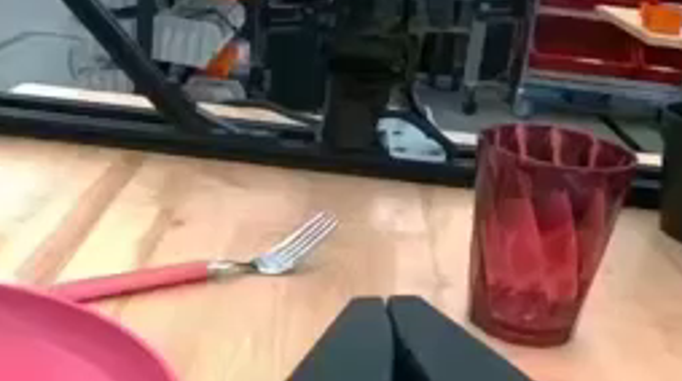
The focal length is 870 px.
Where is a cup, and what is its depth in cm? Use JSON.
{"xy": [551, 173], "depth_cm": 45.3}
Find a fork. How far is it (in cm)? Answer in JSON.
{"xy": [277, 261], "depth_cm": 55.6}
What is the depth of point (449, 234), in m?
0.64
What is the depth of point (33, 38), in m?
3.62
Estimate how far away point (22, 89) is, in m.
0.86
